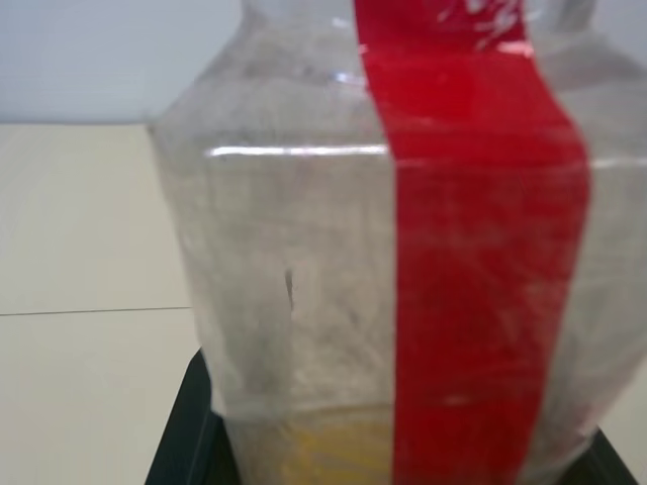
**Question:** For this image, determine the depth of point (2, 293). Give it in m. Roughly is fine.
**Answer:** That's 0.25 m.

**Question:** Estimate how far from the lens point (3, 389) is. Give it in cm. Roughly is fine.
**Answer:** Maybe 19 cm.

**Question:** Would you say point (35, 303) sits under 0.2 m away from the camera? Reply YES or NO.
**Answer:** NO

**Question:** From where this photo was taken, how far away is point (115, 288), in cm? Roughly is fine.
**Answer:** It's 26 cm away.

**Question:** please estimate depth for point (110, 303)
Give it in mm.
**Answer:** It's about 247 mm away.

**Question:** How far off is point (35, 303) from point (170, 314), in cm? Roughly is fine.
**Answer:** About 9 cm.

